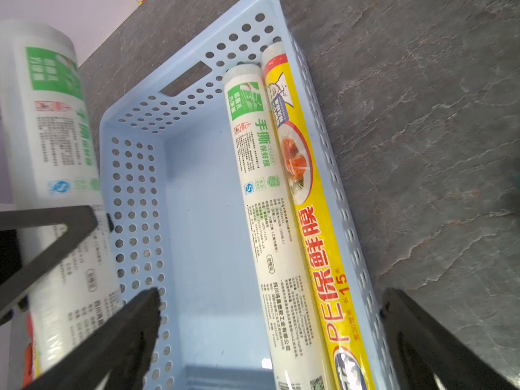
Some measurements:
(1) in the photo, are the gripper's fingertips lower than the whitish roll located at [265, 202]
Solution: Yes.
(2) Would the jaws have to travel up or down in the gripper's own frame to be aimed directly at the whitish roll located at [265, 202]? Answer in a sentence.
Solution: It's down.
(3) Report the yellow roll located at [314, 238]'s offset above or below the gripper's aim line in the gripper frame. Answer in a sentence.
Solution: Go 1.6 inches down.
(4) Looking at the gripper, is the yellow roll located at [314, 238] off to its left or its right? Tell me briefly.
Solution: The yellow roll located at [314, 238]? right.
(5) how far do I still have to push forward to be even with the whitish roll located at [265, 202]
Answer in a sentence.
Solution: It's 4.4 inches.
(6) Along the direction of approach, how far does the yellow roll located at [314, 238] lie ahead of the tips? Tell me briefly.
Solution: About 3.3 inches along the axis.
